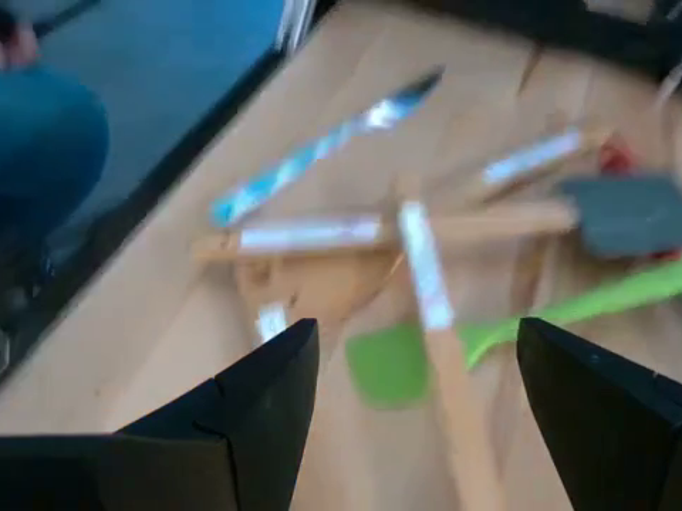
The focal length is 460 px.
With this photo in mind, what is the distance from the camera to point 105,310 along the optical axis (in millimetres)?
249

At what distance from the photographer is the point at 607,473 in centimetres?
6.9

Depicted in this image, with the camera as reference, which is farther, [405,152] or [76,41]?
[76,41]

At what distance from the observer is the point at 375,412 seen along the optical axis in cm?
22.0

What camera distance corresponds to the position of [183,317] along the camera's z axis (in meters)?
0.247

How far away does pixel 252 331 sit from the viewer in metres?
0.242

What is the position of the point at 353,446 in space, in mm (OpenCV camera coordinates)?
(6, 88, 211)

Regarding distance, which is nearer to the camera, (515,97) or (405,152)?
(405,152)

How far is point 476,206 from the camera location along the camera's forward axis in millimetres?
292

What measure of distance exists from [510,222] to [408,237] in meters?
0.066

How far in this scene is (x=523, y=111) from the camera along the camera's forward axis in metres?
0.358

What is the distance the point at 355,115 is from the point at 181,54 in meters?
1.653

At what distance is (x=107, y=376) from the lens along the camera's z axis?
0.229 metres

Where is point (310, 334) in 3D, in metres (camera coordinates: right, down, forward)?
(-0.006, 0.016, 0.096)

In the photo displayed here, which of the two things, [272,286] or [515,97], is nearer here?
[272,286]

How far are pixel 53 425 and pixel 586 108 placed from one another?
16.26 inches

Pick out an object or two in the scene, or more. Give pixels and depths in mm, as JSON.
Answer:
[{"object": "green spatula", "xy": [584, 305], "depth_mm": 234}, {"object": "wooden handle", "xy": [424, 283], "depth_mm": 230}, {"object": "grey spatula", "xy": [628, 213], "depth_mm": 260}, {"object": "small knife", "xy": [331, 135], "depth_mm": 330}]

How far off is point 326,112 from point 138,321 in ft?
0.650
